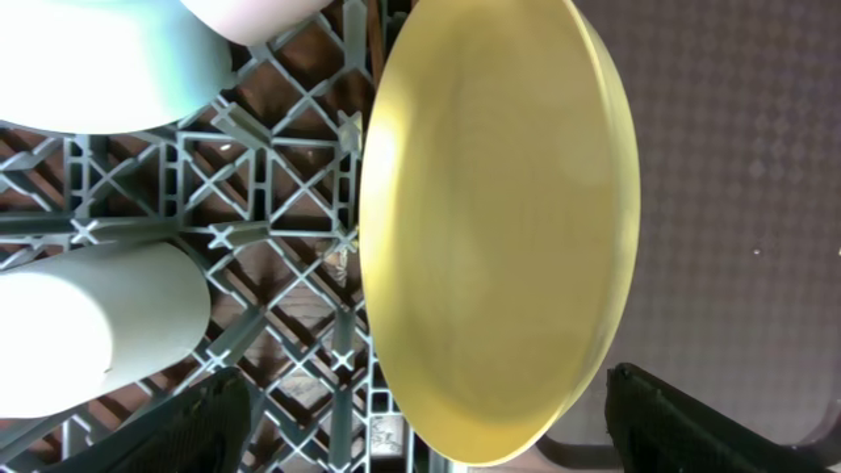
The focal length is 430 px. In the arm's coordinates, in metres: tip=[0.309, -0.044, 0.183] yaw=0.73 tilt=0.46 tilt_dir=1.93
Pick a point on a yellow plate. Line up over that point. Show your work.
Yellow plate: pixel (501, 218)
Where the gripper would land: (376, 291)
Offset right in the picture: about 0.044 m
Offset up in the picture: about 0.039 m
Picture right, in the arm's axes = (cos(yaw), sin(yaw)) = (cos(0.73), sin(0.73)) = (0.745, 0.667)
Picture up, in the arm's axes = (-sin(yaw), cos(yaw)) = (-0.667, 0.745)
Move = offset right * picture right + offset up * picture up = 0.044 * (0.745, 0.667) + 0.039 * (-0.667, 0.745) = (0.007, 0.058) m
Goal = tip + move = (0.309, -0.044) + (0.007, 0.058) = (0.316, 0.014) m
Distance to move = sqrt(0.007^2 + 0.058^2) = 0.058 m
Already lined up (within 0.02 m)? 0.058 >= 0.02, so no
